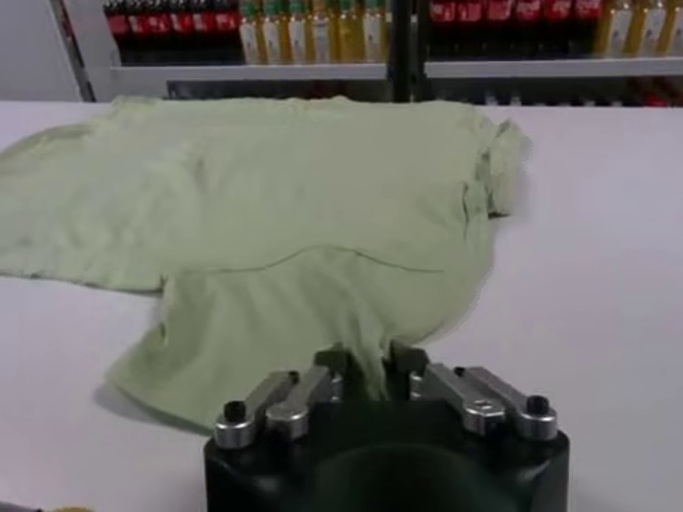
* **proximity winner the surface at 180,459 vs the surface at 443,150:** surface at 180,459
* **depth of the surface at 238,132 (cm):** 47.9
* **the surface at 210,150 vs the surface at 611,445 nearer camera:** surface at 611,445
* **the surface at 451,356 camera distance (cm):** 23.7
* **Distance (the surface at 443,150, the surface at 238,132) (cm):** 20.9
